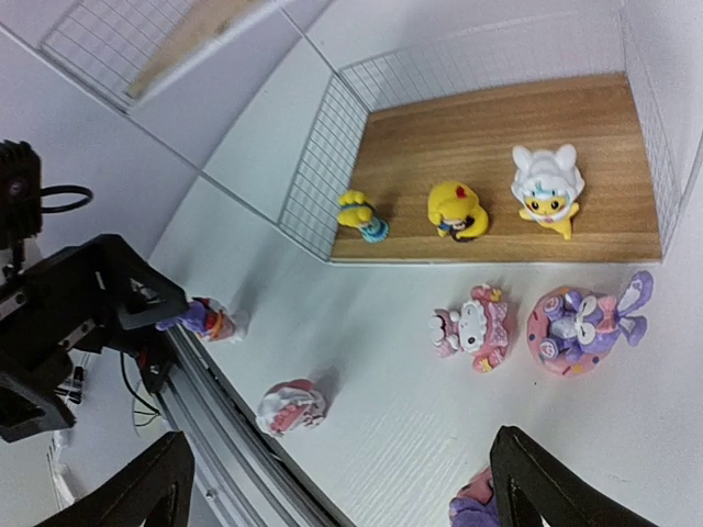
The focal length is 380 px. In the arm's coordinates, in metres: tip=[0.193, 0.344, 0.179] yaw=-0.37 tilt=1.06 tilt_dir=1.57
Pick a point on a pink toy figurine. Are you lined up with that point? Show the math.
Pink toy figurine: pixel (475, 332)
Where the gripper would land if lowered straight down: (489, 441)
Error right in the picture ≈ 0.006 m, after correcting for the viewing angle (in raw pixels, the point is left of the landing spot)
Error up in the picture ≈ 0.072 m
Picture right, in the arm's axes = (cos(yaw), sin(yaw)) = (cos(-0.37), sin(-0.37)) = (0.932, -0.362)
Picture up, in the arm's axes = (-sin(yaw), cos(yaw)) = (0.362, 0.932)
Move = error right · picture right + error up · picture up = 0.006 · (0.932, -0.362) + 0.072 · (0.362, 0.932) = (0.032, 0.065) m
Goal = tip + move = (0.193, 0.344) + (0.032, 0.065) = (0.225, 0.409) m
Length of the move = √(0.032² + 0.065²) = 0.072 m
Lined up (within 0.02 m)? 0.072 ≥ 0.02, so no
